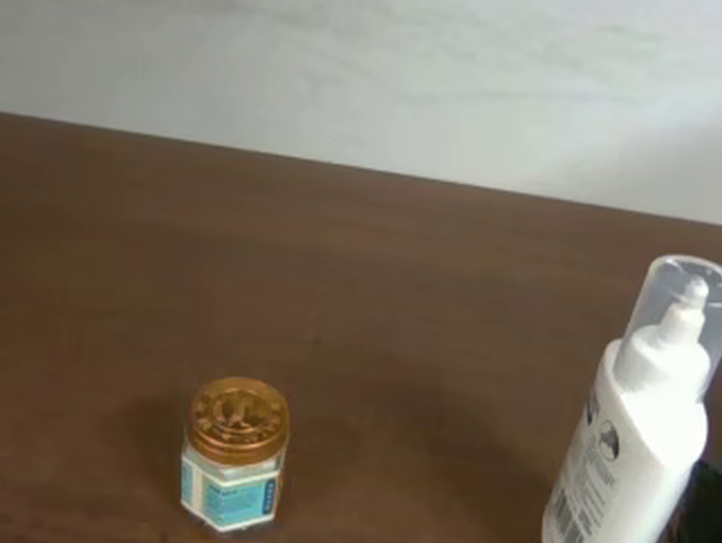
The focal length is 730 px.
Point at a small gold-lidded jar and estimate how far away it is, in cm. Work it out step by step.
Pixel: (238, 425)
Edge pixels: (224, 531), (244, 377)
Span in pixels = √((244 - 224)² + (531 - 377)²) = 155 px
Physical span ≈ 6.0 cm
Depth = focal length · physical span / span in pixels = 730 · 6.0 / 155 = 28.3 cm
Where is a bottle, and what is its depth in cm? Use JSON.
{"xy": [637, 445], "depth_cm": 23.1}
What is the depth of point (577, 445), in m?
0.271
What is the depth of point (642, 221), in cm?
61.1
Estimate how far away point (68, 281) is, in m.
0.437
